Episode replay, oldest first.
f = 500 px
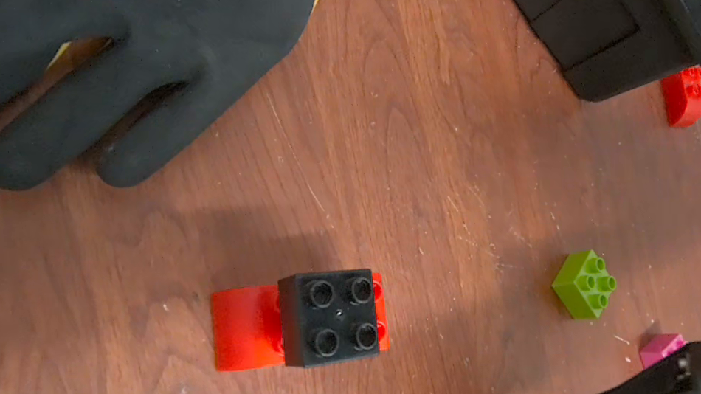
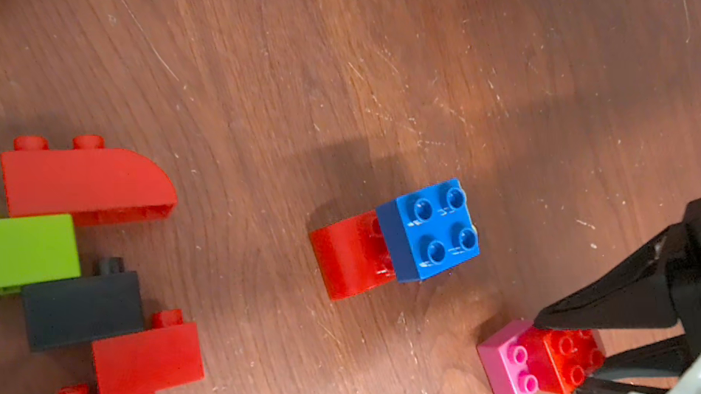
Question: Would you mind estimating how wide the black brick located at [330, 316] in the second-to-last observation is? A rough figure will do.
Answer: 4cm

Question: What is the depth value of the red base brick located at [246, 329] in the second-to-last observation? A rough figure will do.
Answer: 20cm

